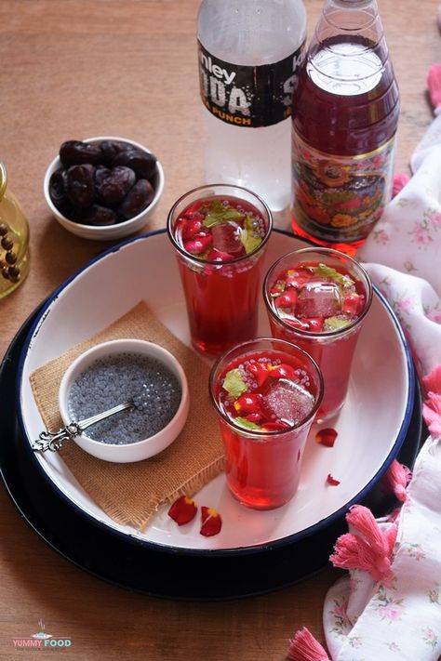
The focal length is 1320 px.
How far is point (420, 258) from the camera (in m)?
1.006
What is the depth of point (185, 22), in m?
1.202
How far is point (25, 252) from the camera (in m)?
1.047
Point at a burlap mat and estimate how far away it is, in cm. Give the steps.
Position in the image: (152, 472)
Endpoints: (111, 325), (159, 504)
Apparent size = √((159 − 111)² + (504 − 325)²) = 185 px
Real size ≈ 12.9 cm
Distance = focal length × real size / apparent size = 1320 × 12.9 / 185 = 92.0 cm
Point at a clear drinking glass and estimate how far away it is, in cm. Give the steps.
Position in the image: (220, 262)
Endpoints: (220, 184), (221, 350)
Apparent size = √((221 − 220)² + (350 − 184)²) = 166 px
Real size ≈ 11.9 cm
Distance = focal length × real size / apparent size = 1320 × 11.9 / 166 = 94.6 cm
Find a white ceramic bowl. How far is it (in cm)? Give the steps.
Position in the image: (138, 445)
Endpoints: (105, 342), (146, 458)
Apparent size = √((146 − 105)² + (458 − 342)²) = 123 px
Real size ≈ 8.6 cm
Distance = focal length × real size / apparent size = 1320 × 8.6 / 123 = 92.3 cm
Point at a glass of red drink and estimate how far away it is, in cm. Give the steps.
Position in the image: (319, 313)
Endpoints: (306, 248), (340, 408)
Apparent size = √((340 − 306)² + (408 − 248)²) = 164 px
Real size ≈ 11.3 cm
Distance = focal length × real size / apparent size = 1320 × 11.3 / 164 = 91.0 cm
